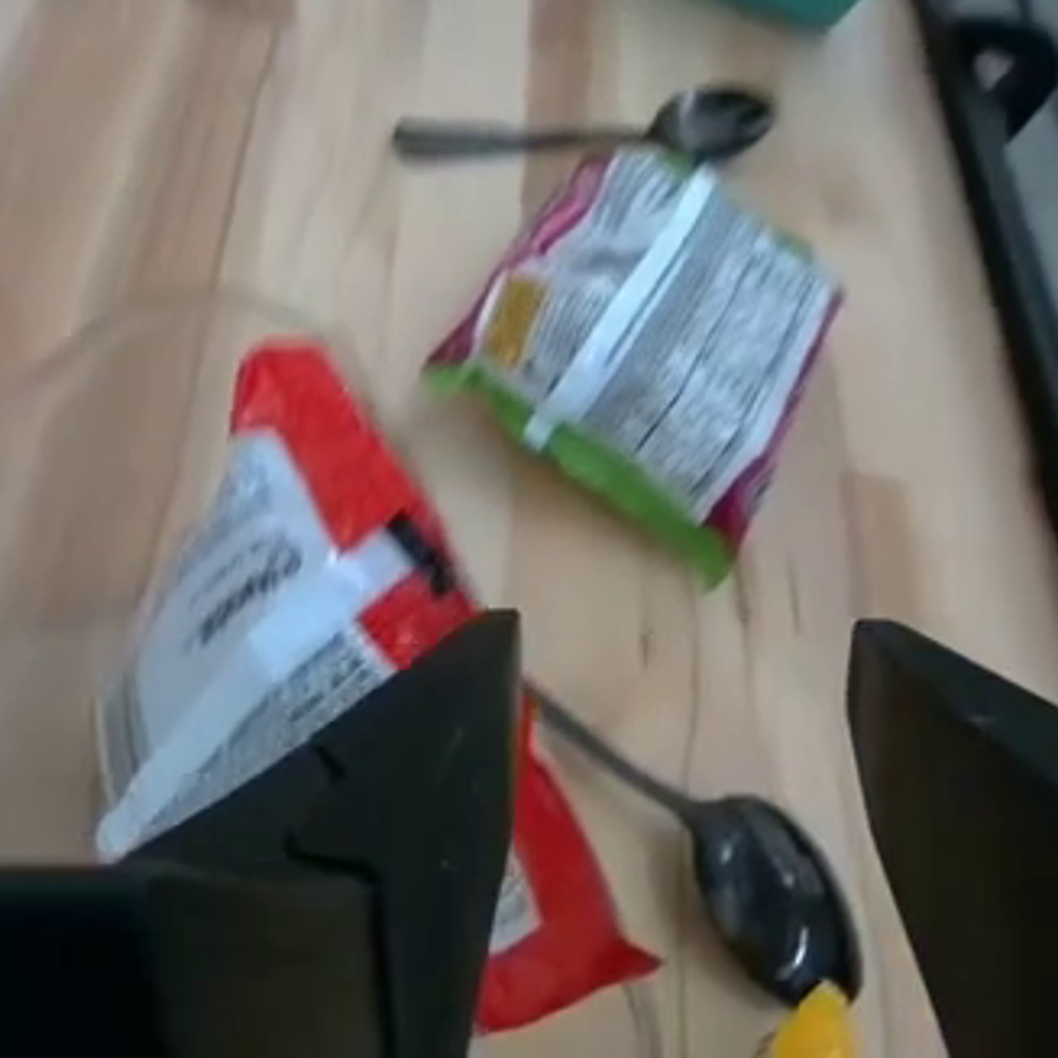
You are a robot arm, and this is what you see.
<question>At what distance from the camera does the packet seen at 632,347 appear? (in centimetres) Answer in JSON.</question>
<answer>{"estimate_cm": 31.4}</answer>
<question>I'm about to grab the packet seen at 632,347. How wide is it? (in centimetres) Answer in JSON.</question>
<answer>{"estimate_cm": 11.1}</answer>
